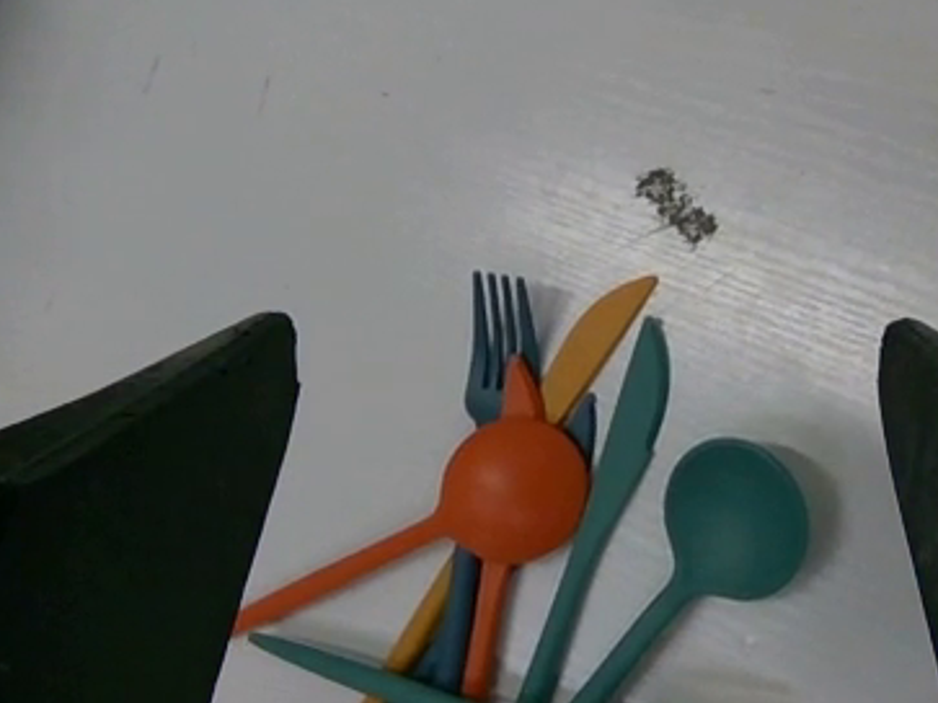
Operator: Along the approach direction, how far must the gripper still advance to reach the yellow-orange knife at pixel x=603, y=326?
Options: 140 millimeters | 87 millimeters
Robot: 87 millimeters
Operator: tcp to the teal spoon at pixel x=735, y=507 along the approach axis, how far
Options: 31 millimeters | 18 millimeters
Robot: 31 millimeters
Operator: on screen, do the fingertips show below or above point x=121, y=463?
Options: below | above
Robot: above
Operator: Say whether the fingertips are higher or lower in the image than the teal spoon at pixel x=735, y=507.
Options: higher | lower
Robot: higher
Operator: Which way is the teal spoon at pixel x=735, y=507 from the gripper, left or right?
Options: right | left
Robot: right
